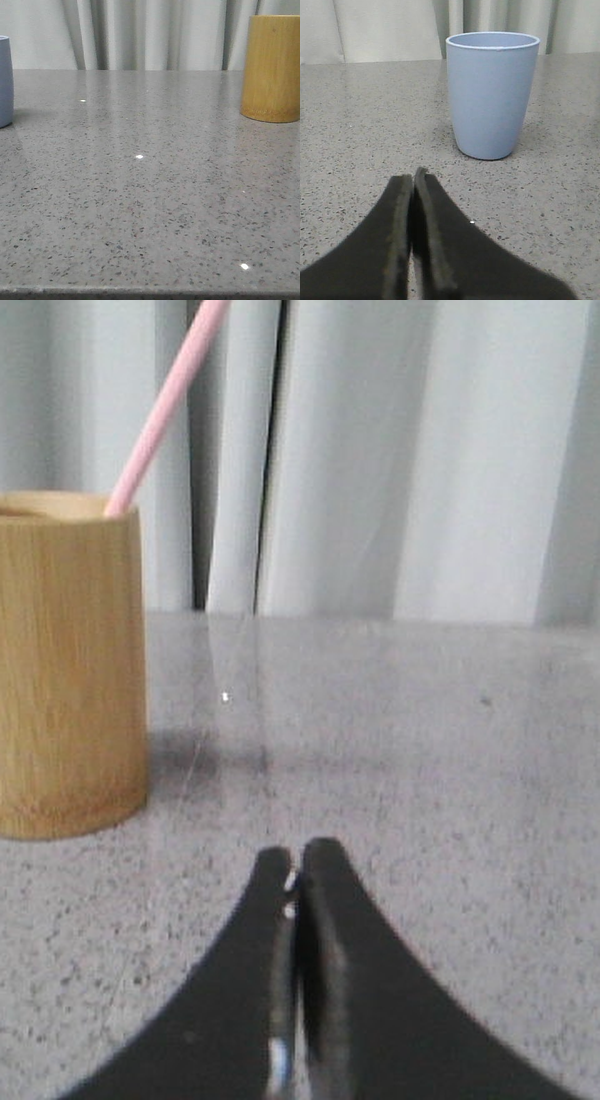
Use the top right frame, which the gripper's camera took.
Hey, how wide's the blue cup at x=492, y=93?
The span of the blue cup at x=492, y=93 from edge to edge is 7 centimeters.
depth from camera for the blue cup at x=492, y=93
From where the picture was taken, the blue cup at x=492, y=93 is about 27 centimeters away.
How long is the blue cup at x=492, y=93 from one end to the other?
In the real world, the longest dimension of the blue cup at x=492, y=93 is about 12 centimeters.
